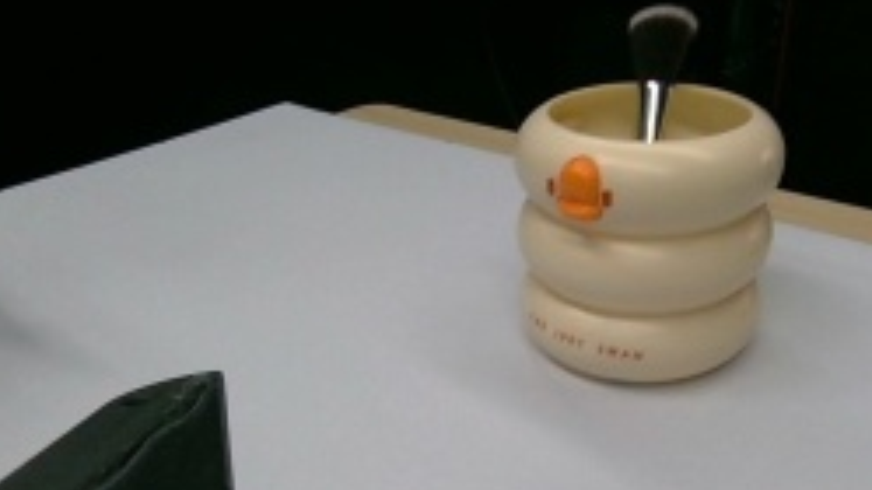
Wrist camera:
Input: Teleop here, how wide is the cream ringed ceramic holder at (646,218) so I can set the jaws, in millimetres?
Output: 96 millimeters.
Input: How far into the scene is the cream ringed ceramic holder at (646,218), counting from the camera, in millimetres?
Output: 264 millimeters.
